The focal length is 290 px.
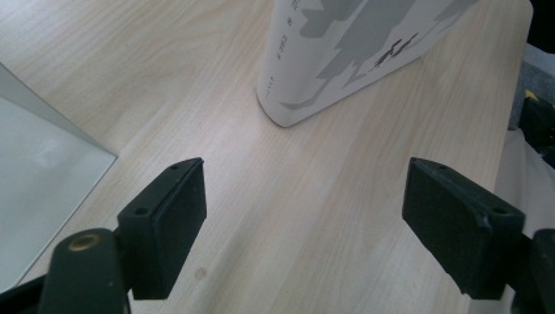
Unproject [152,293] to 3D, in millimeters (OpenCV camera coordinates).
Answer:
(-31, 34, 70)

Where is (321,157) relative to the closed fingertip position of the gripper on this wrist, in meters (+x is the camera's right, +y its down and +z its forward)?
(0.020, -0.007, 0.079)

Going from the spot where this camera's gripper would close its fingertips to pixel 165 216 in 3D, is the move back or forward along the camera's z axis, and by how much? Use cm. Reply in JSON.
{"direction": "back", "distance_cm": 4.3}

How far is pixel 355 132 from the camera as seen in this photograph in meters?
0.205

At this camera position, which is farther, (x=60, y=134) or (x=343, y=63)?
(x=60, y=134)

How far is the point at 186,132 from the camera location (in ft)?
0.598

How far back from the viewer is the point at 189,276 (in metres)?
0.153

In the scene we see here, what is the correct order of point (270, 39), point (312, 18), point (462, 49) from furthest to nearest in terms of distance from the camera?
1. point (462, 49)
2. point (270, 39)
3. point (312, 18)

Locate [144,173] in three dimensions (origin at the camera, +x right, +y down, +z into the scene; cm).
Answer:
(-7.9, 1.0, 16.8)

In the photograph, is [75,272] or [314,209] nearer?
[75,272]

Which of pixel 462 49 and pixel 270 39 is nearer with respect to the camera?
pixel 270 39

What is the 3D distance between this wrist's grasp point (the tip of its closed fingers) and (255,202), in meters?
0.067

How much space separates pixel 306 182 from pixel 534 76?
65.65 inches

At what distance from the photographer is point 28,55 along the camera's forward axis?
0.599ft

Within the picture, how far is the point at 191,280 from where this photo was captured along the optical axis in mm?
153

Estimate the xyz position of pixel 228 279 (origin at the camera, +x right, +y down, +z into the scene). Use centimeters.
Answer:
(-2.7, 6.7, 15.6)

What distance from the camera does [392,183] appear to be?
195mm

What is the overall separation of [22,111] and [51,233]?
0.078m

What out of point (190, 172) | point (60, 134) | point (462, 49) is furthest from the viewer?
point (462, 49)

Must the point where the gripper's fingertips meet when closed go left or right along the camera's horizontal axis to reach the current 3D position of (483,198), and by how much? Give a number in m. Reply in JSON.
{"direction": "right", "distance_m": 0.040}

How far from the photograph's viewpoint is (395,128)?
0.212 meters

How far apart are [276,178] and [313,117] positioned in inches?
2.14

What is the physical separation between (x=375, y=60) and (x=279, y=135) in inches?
2.96

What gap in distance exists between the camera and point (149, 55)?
7.81 inches

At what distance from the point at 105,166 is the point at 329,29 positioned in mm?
144

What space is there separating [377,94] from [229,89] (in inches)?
4.47

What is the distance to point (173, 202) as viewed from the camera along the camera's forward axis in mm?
75
